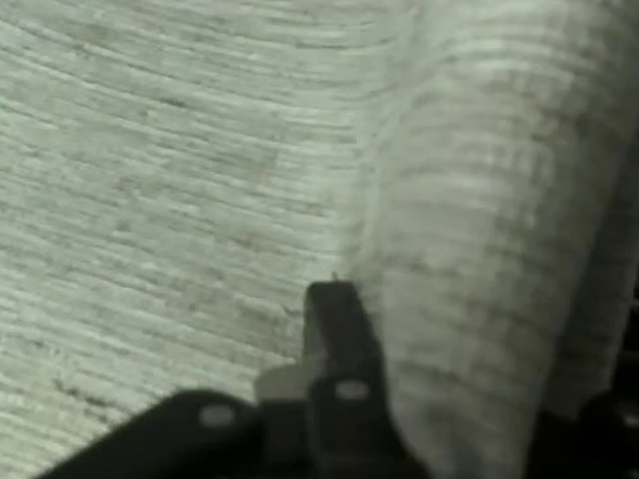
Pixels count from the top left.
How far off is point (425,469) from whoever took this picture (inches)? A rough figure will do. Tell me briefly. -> In this image, the depth of point (425,469) is roughly 4 in.
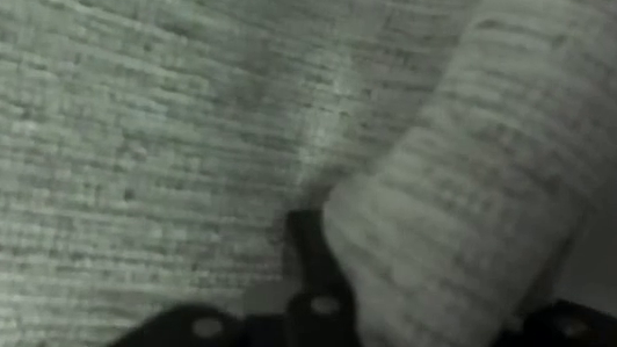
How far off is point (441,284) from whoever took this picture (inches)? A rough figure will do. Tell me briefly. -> In this image, the depth of point (441,284) is roughly 5 in.
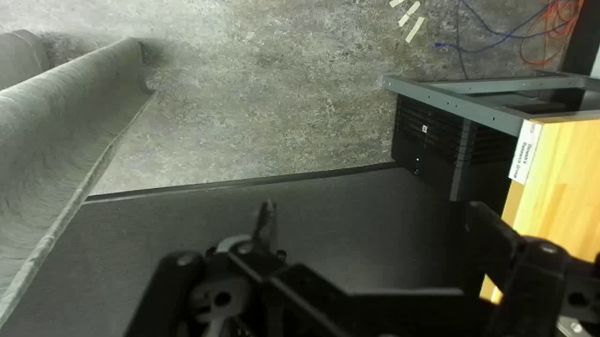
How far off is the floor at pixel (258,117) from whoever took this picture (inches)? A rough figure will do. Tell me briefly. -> In this image, the depth of the floor at pixel (258,117) is roughly 57 in.
